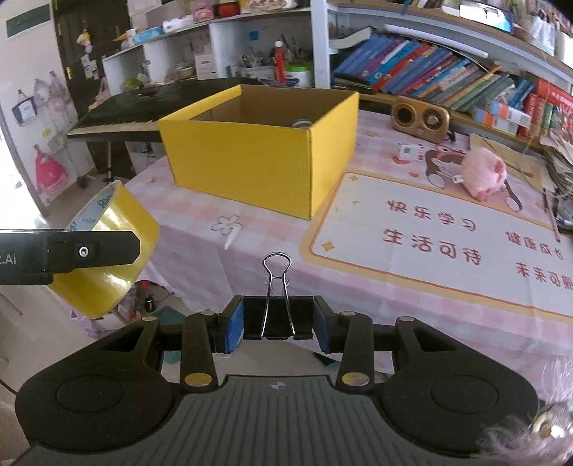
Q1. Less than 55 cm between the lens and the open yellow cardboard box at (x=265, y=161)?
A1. Yes.

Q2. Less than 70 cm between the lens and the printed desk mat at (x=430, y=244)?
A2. Yes.

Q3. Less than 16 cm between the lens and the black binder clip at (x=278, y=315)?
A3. Yes.

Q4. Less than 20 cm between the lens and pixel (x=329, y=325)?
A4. Yes.

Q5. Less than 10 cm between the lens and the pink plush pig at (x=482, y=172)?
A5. No.

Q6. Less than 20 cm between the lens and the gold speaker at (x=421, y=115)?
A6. No.

